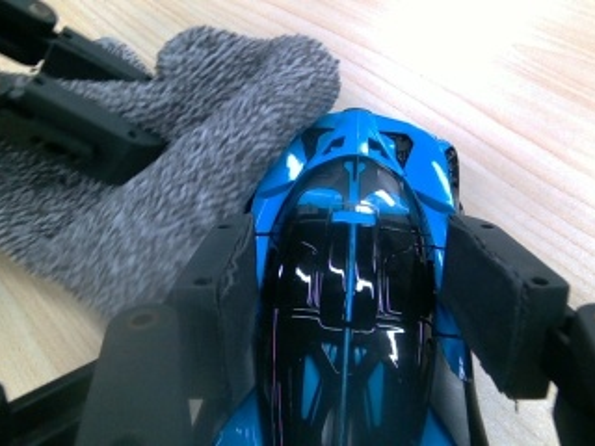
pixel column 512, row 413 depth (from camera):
11 centimetres.
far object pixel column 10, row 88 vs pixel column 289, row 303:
Pixel column 10, row 88.
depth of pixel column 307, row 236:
9 centimetres.
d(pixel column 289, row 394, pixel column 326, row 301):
2 centimetres.
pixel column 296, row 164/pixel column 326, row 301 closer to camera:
Pixel column 326, row 301.
